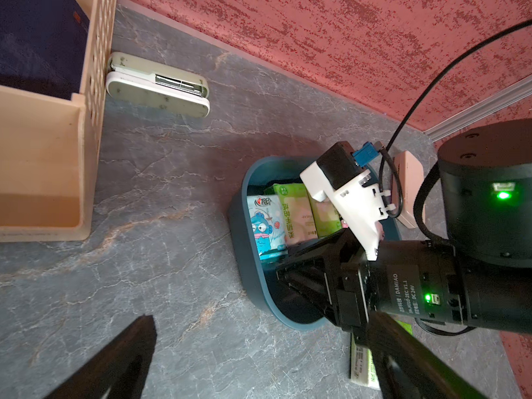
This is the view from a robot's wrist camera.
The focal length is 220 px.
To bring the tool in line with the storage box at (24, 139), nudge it left.
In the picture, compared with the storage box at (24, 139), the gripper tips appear lower.
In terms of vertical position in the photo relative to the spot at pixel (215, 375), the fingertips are further up.
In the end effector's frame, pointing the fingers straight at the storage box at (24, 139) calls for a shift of 163 mm to the left and 53 mm up.
